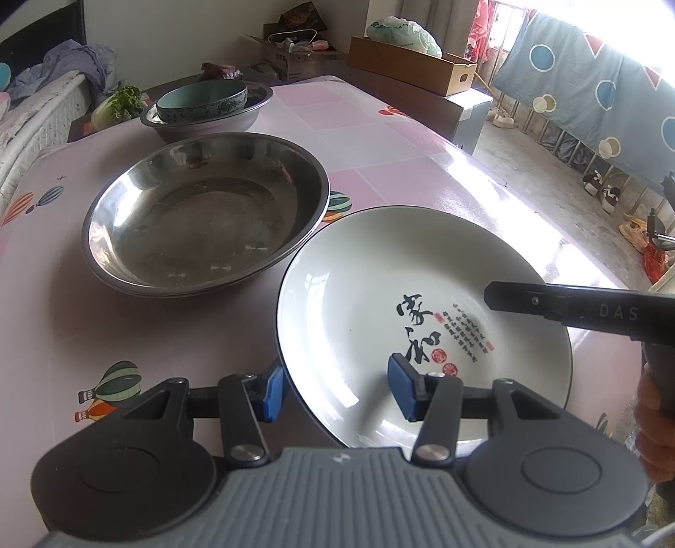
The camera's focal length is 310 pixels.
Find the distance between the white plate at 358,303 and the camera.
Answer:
18.6 centimeters, roughly.
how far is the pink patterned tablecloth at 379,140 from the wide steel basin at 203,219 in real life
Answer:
Estimated: 24.0 centimeters.
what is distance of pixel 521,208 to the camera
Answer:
The camera is 30.7 centimeters from pixel 521,208.
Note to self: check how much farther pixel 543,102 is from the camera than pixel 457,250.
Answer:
142.7 centimeters behind.
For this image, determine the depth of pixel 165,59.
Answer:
About 119.7 centimeters.
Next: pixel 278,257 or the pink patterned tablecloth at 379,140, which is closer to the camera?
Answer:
It's pixel 278,257.
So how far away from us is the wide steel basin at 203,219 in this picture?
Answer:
23.8 centimeters, roughly.
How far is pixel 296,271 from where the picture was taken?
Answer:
Its depth is about 16.8 centimeters.
